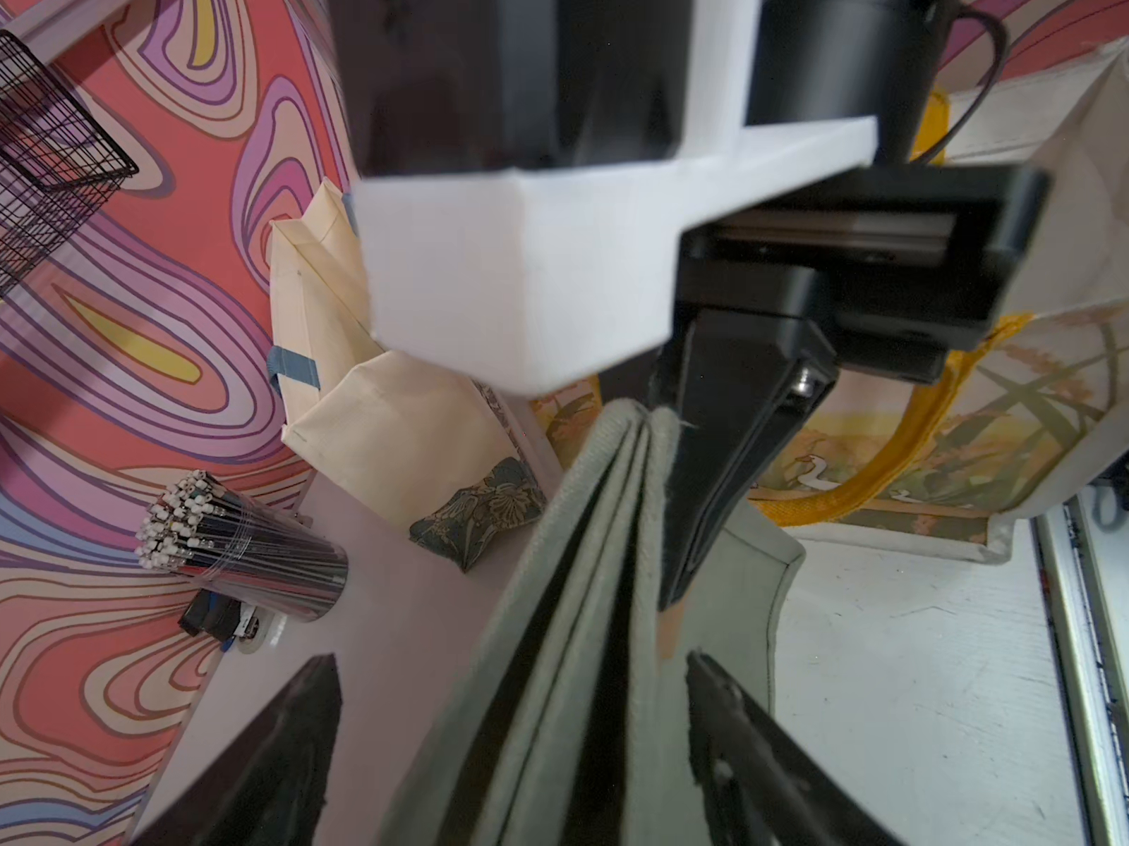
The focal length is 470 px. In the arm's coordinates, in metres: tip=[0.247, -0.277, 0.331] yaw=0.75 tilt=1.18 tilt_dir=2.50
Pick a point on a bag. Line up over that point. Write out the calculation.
Bag: pixel (411, 436)
Spot straight below the gripper: (506, 683)
Offset right in the image ≈ -0.132 m
Offset up in the image ≈ 0.186 m
Image right, in the arm's axes = (cos(yaw), sin(yaw)) = (cos(0.75), sin(0.75)) = (0.732, 0.682)
Image up, in the arm's axes = (-sin(yaw), cos(yaw)) = (-0.682, 0.732)
Move = offset right × image right + offset up × image up = -0.132 × (0.732, 0.682) + 0.186 × (-0.682, 0.732) = (-0.223, 0.046) m
New position = tip + move = (0.247, -0.277) + (-0.223, 0.046) = (0.024, -0.231) m
Length of the move = √((-0.223)² + 0.046²) = 0.228 m
Lined up already (within 0.02 m)? 0.228 ≥ 0.02, so no
